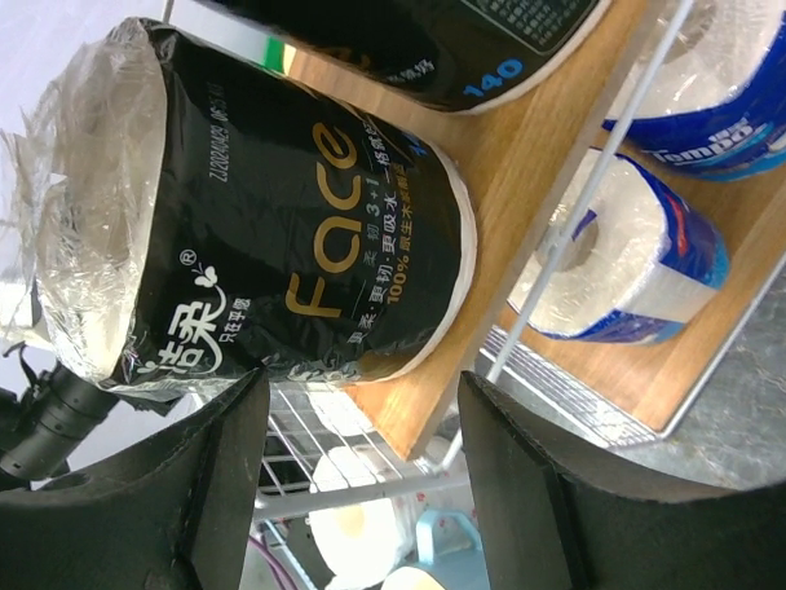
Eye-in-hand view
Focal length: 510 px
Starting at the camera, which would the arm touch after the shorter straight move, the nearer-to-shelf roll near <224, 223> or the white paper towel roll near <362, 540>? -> The nearer-to-shelf roll.
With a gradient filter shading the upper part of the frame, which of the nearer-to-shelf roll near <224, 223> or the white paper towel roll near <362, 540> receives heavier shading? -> The nearer-to-shelf roll.
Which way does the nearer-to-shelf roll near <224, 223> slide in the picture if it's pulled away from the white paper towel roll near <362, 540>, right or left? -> Left.
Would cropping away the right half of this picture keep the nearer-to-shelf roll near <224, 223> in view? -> Yes.
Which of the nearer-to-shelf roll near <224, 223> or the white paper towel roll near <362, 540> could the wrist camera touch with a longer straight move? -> The white paper towel roll.
